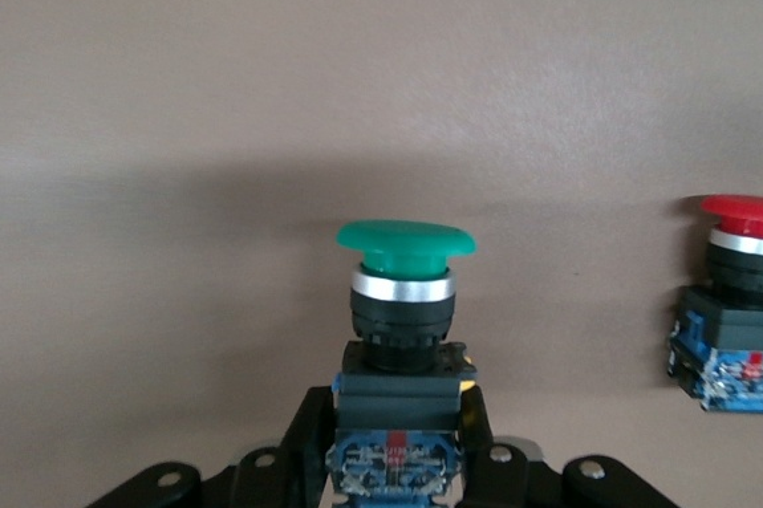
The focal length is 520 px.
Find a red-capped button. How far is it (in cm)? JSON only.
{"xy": [753, 216], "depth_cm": 17.4}
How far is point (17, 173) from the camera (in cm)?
19.3
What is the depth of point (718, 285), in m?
0.189
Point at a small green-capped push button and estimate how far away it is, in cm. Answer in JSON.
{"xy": [402, 250], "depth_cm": 13.4}
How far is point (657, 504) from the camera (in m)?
0.097
